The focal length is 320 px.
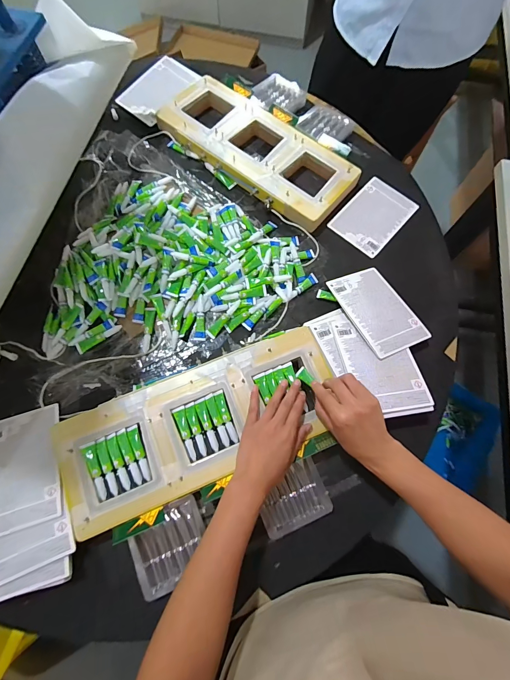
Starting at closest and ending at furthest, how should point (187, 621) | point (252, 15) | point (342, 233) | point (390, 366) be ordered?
1. point (187, 621)
2. point (390, 366)
3. point (342, 233)
4. point (252, 15)

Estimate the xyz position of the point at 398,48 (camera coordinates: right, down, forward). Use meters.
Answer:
(0.299, -0.607, 0.671)

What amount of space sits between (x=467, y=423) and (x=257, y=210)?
1.237 m

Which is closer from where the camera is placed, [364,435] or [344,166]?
[364,435]

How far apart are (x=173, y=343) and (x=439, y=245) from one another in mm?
553

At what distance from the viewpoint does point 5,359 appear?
550mm

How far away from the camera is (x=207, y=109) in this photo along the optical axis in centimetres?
75.7

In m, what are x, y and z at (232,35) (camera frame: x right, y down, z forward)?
(-0.130, -1.728, 1.832)

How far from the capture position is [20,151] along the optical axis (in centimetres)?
45.5

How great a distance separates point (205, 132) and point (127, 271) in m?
0.353

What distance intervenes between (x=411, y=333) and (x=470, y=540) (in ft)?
0.989

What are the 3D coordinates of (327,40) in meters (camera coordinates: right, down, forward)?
(0.177, -0.732, 0.789)

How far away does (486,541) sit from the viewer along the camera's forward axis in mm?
364

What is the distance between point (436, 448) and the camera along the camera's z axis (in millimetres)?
1263

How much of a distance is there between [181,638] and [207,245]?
54.2cm

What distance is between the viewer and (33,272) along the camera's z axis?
59.4 centimetres

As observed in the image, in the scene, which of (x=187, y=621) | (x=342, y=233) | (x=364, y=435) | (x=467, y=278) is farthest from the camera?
(x=467, y=278)

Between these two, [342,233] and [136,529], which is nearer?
[136,529]

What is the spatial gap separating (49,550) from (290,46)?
105.09 inches

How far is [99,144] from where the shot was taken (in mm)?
697

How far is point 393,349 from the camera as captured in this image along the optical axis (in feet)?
1.738

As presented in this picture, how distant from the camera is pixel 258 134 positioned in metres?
0.711

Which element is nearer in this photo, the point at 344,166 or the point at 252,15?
the point at 344,166
